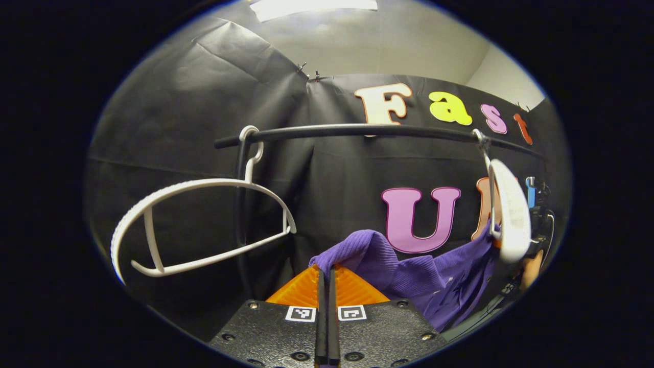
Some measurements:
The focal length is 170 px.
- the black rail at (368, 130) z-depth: 0.187 m
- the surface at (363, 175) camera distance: 0.606 m
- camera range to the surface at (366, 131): 0.188 m
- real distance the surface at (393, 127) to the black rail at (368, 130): 0.035 m
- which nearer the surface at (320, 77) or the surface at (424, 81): the surface at (424, 81)
